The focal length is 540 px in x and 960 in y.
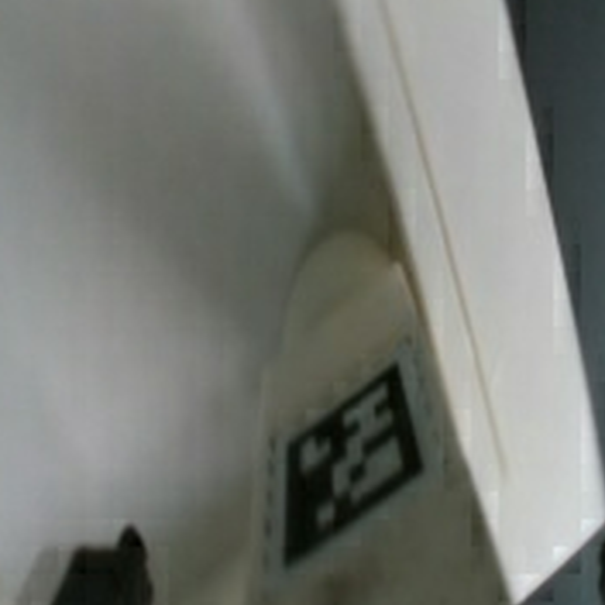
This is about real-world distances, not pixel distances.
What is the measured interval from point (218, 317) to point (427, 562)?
0.269 ft

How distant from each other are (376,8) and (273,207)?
44 mm

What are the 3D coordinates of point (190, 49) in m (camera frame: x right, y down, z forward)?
(-0.026, -0.033, 0.127)

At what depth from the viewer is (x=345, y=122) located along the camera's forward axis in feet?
0.43

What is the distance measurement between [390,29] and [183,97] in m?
0.05

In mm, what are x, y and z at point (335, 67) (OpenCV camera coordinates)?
(8, -32, 129)

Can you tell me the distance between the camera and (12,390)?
0.467 ft

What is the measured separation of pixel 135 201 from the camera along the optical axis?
0.438 ft

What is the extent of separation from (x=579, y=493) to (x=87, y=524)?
12.6 cm

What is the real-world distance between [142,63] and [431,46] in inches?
2.61

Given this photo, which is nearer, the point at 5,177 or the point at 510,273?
the point at 510,273

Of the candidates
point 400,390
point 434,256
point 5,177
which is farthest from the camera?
point 5,177

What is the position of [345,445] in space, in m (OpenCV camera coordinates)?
(0.007, 0.013, 0.087)

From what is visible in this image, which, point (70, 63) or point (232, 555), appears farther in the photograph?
point (232, 555)

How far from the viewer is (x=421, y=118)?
10.4 cm

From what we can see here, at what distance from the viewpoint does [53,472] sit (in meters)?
0.15

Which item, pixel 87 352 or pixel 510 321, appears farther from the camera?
pixel 87 352

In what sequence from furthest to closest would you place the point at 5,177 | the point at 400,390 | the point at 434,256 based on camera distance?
the point at 5,177 > the point at 434,256 > the point at 400,390

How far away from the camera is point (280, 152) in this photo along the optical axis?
132 millimetres

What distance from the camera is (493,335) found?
0.11m

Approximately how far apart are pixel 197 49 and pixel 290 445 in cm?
6.2

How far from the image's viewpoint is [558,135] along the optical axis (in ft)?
0.45

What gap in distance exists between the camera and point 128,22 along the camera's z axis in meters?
0.12
